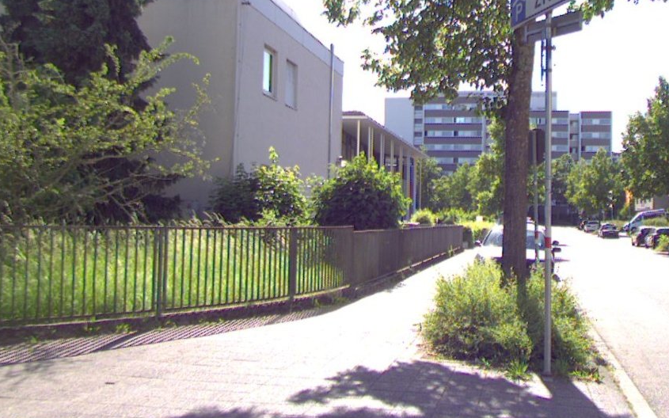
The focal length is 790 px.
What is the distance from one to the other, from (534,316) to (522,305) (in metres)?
0.26

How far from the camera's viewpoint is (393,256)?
725 inches

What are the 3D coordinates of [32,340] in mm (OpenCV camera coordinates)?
(-3151, 1326, 8523)

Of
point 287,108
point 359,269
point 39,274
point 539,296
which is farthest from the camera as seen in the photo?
point 287,108

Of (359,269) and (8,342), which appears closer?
(8,342)

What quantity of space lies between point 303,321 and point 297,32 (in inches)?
741

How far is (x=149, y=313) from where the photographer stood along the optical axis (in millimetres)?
9916

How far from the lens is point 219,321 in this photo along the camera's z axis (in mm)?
10212

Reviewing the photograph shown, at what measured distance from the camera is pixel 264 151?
961 inches

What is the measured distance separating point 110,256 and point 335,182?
27.6ft

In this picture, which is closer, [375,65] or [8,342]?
[8,342]

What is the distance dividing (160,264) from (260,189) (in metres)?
8.50

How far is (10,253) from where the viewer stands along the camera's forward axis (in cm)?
1005

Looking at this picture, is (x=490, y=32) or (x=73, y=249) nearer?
(x=73, y=249)

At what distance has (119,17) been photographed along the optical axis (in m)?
18.9

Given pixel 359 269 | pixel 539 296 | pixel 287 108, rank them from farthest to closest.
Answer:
pixel 287 108 → pixel 359 269 → pixel 539 296

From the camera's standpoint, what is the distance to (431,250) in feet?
83.5

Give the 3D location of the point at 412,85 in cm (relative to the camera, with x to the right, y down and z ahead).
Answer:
(121, -184, 1211)

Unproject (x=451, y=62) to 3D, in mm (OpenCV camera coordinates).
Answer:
(1779, -2139, 11743)

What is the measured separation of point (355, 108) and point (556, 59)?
3670 centimetres

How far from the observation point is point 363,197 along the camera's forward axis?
18921 millimetres

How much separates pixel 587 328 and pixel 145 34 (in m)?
16.5

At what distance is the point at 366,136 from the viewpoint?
178 ft
